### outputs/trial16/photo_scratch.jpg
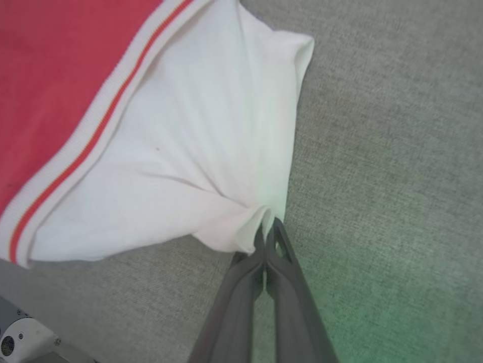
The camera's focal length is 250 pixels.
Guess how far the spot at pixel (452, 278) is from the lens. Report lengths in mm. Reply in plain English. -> The camera's distance to the spot at pixel (452, 278) comes out to 85 mm.
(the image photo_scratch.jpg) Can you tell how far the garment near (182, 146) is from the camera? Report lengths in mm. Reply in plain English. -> The camera sees the garment near (182, 146) at a depth of 109 mm.
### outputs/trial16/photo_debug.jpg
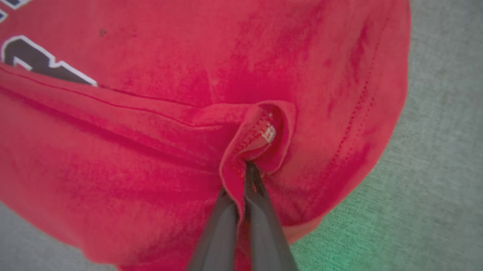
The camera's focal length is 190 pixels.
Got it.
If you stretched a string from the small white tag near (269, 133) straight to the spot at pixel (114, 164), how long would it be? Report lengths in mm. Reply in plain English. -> The distance from the small white tag near (269, 133) to the spot at pixel (114, 164) is 82 mm.
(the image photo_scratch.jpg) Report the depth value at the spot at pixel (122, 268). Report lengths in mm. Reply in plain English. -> From the lens, the spot at pixel (122, 268) is about 113 mm away.
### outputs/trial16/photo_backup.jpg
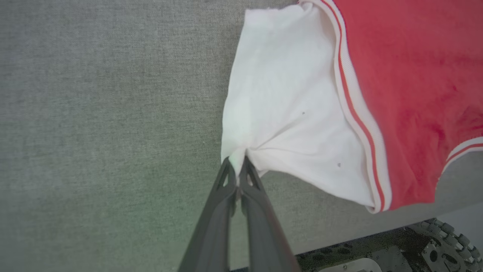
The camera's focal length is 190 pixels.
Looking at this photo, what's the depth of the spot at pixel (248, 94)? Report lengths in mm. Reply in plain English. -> The spot at pixel (248, 94) has a depth from the camera of 110 mm.
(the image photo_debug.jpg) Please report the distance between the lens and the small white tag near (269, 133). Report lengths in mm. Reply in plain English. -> The small white tag near (269, 133) has a depth from the camera of 83 mm.
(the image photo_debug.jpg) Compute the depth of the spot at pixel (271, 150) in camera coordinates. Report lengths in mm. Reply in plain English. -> The photo places the spot at pixel (271, 150) at a depth of 85 mm.
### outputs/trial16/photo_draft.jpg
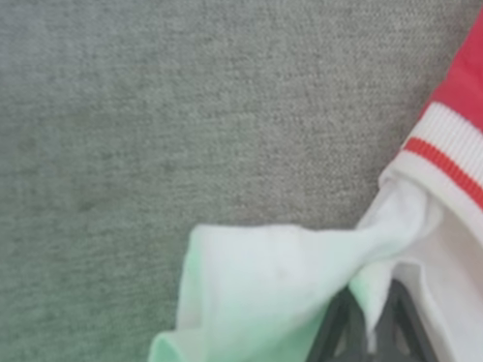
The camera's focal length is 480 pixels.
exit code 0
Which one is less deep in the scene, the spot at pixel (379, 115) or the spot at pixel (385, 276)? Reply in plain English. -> Between the spot at pixel (379, 115) and the spot at pixel (385, 276), the one that comes first in depth is the spot at pixel (385, 276).
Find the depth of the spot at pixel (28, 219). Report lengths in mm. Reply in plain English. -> The spot at pixel (28, 219) appears at a camera distance of 101 mm.
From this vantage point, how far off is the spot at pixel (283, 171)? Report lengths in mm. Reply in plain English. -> The scene depth at the spot at pixel (283, 171) is 101 mm.
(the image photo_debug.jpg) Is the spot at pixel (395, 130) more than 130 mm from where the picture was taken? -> Nope.
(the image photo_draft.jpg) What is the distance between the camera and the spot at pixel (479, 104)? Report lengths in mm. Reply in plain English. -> The spot at pixel (479, 104) sits 94 mm from the camera.
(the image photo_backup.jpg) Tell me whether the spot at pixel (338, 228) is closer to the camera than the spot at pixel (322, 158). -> Nope.
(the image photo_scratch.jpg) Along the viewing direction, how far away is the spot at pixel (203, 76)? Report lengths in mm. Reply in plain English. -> Looking through the camera, the spot at pixel (203, 76) is about 109 mm away.
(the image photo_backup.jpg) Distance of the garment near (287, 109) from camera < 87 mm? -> Nope.
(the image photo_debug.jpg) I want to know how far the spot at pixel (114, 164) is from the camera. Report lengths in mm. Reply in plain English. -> Relative to the camera, the spot at pixel (114, 164) sits at a depth of 96 mm.
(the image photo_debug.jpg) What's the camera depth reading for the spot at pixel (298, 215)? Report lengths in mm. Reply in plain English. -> The scene depth at the spot at pixel (298, 215) is 84 mm.
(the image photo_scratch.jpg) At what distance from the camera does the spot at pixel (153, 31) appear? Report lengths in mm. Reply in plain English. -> From the lens, the spot at pixel (153, 31) is about 112 mm away.
